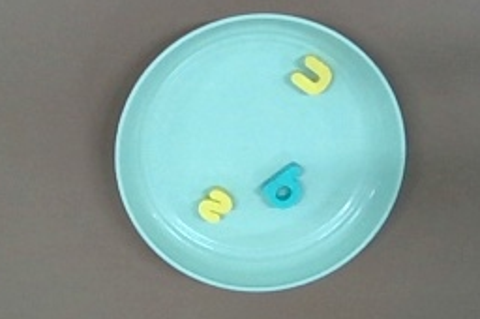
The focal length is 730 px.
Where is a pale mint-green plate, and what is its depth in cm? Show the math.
Location: (218, 121)
Endpoints: (117, 151), (404, 151)
Size in pixels = 404 - 117 = 287 px
True size ≈ 19.6 cm
Depth = focal length × true size / size in pixels = 730 × 19.6 / 287 = 49.9 cm
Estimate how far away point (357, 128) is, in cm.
50.9
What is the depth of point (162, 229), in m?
0.517
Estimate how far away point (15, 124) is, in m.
0.506
